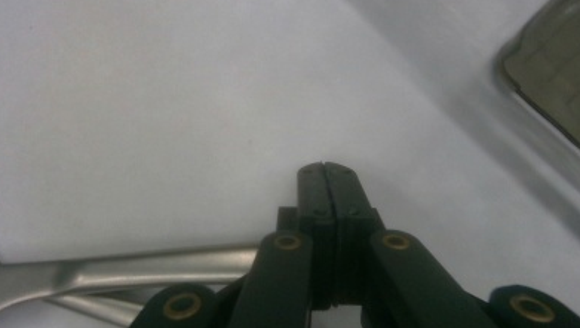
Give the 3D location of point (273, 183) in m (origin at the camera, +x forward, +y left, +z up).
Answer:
(0.114, 0.006, -0.007)

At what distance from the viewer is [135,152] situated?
4.70 inches

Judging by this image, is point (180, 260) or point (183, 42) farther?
point (183, 42)

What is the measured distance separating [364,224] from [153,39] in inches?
4.36

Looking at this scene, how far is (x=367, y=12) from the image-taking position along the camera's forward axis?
0.126 meters

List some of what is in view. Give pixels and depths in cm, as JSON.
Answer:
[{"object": "handles", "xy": [129, 269], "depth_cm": 8.9}]

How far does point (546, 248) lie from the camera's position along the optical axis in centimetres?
10.3

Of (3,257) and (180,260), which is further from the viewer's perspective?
(3,257)

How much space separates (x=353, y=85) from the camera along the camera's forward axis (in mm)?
120

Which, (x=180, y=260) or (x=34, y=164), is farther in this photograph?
(x=34, y=164)

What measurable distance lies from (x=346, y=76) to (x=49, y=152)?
11.5cm

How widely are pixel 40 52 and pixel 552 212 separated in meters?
0.200

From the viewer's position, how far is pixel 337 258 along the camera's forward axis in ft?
0.245

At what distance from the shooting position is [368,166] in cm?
11.3

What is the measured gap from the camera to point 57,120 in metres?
0.124

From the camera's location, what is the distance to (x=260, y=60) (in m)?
0.125

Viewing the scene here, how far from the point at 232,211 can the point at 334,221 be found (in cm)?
4.9

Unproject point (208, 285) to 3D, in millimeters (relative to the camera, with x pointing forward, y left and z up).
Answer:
(89, 23, -34)
